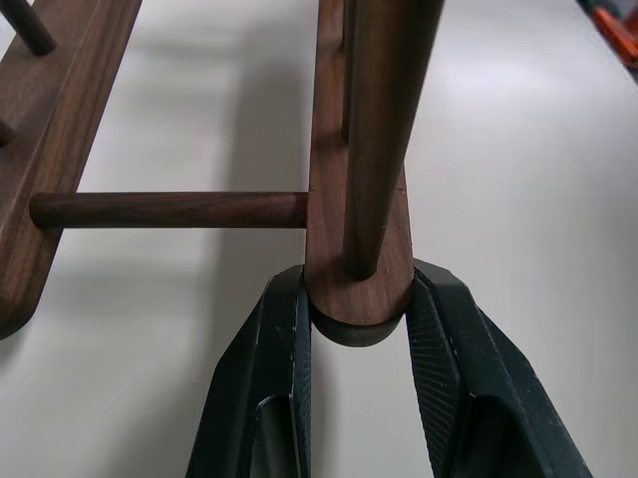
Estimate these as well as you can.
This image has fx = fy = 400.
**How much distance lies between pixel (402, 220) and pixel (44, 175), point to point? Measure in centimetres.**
9.9 centimetres

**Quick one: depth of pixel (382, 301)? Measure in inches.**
3.3 inches

